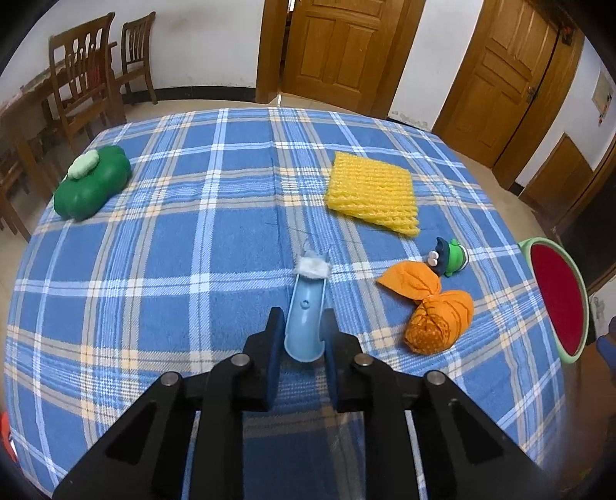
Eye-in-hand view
In this image, the depth of the point at (310, 157) is roughly 0.220 m.
From where the picture was taken, the blue plaid tablecloth at (162, 250) is about 0.142 m away.
Of the pale blue plastic trough-shaped scoop at (306, 323) and the small green frog toy at (449, 257), the one sitting further away is the small green frog toy.
The point at (354, 130) lies at roughly 0.271 m from the camera.
